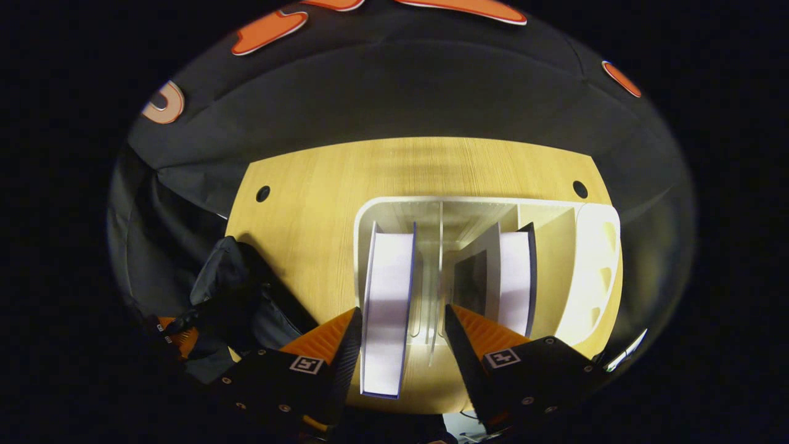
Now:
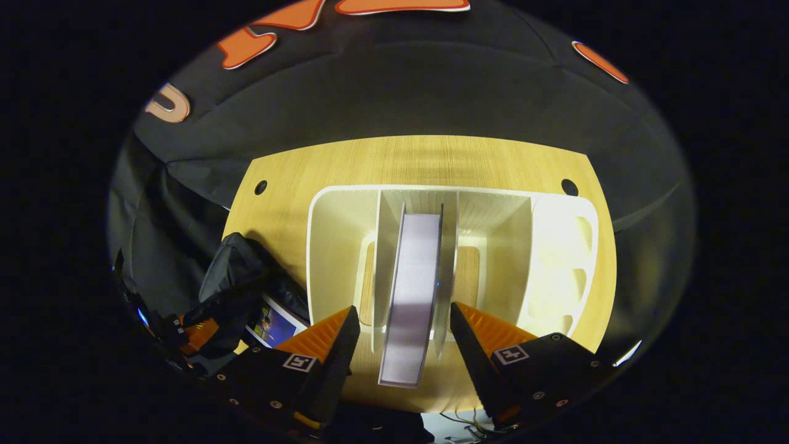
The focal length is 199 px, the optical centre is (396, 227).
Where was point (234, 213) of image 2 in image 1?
[233, 222]
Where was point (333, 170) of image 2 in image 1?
[347, 173]
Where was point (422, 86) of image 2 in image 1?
[453, 88]
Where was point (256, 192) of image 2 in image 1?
[258, 199]
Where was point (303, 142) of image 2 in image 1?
[311, 143]
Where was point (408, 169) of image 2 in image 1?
[430, 172]
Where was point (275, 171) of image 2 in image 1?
[279, 175]
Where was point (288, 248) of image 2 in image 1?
[303, 260]
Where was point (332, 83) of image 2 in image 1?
[358, 78]
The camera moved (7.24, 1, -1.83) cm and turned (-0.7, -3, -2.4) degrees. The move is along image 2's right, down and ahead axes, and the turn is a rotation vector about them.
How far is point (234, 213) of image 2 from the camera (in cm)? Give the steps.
Same point in image 1: (233, 222)
Lens distortion: too large to triangulate
Depth by eye ≈ 51.1 cm
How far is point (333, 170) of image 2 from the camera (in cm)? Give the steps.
Same point in image 1: (347, 173)
Lens distortion: too large to triangulate
Depth by eye ≈ 46.1 cm
